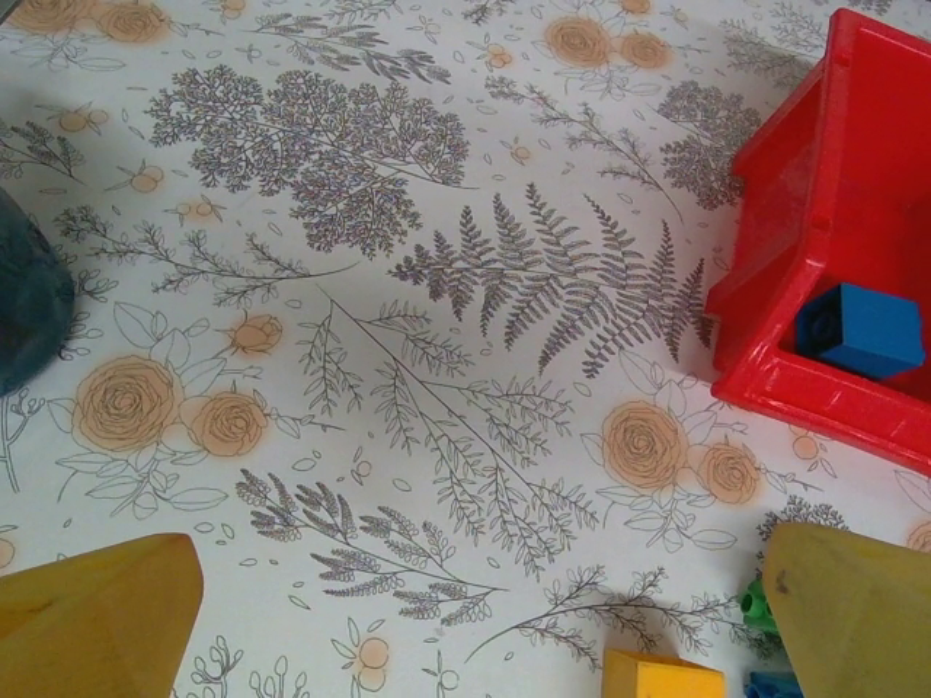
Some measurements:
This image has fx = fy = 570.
**Which way would a fan aimed from the orange lego at pixel (662, 676) at the blue lego at pixel (858, 329) push the air, left or right as seen by the camera?
(A) left
(B) right**
B

**When the wrist drifts left in the image from above the orange lego at pixel (662, 676), is it going away from or toward the blue lego at pixel (858, 329)?
(A) toward
(B) away from**
B

**Using the usual image convention with the origin at the top-left corner, which has a smaller row index: the blue lego at pixel (858, 329) or the orange lego at pixel (662, 676)?
(A) the orange lego
(B) the blue lego**
B

